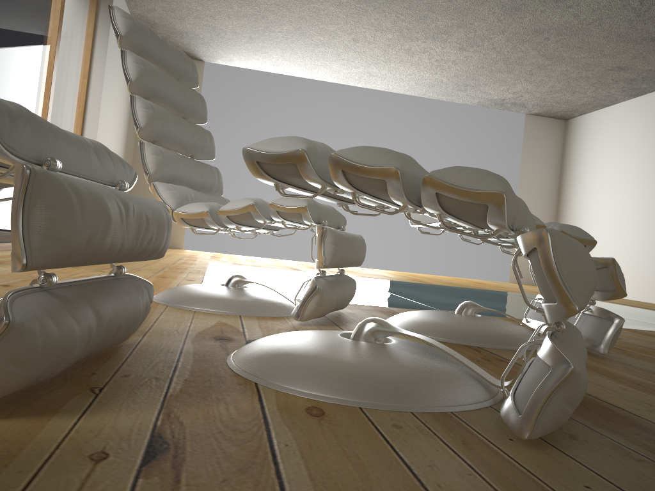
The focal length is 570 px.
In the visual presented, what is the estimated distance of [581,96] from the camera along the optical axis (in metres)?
7.12

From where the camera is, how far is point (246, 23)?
19.3 ft

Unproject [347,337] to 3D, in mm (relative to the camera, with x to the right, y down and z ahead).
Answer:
(42, 227, 1179)

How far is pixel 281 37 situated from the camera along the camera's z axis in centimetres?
617

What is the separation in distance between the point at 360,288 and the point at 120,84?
12.3ft

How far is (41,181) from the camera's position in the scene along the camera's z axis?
25.9 inches

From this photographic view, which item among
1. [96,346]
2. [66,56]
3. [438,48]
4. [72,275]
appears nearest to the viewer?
[96,346]

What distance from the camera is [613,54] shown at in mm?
5653

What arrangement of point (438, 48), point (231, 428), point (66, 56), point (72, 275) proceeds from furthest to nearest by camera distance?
1. point (438, 48)
2. point (66, 56)
3. point (72, 275)
4. point (231, 428)

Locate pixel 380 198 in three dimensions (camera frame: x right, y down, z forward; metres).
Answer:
(0.10, -0.06, 1.09)

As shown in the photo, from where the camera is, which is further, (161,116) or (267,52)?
(267,52)

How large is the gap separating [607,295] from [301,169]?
1203mm

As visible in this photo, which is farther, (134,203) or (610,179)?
(610,179)

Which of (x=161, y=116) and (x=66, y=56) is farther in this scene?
(x=66, y=56)

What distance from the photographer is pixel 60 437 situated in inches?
24.8

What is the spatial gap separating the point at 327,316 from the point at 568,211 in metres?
6.93

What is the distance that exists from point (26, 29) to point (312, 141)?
333 centimetres

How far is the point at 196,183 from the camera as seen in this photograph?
2.10 metres

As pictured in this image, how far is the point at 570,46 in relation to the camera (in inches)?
219

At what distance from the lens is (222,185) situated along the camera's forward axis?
7.57ft

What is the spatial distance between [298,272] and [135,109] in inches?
116

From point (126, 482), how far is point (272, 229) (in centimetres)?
160

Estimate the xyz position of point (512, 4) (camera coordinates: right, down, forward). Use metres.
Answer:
(1.57, -1.90, 4.81)
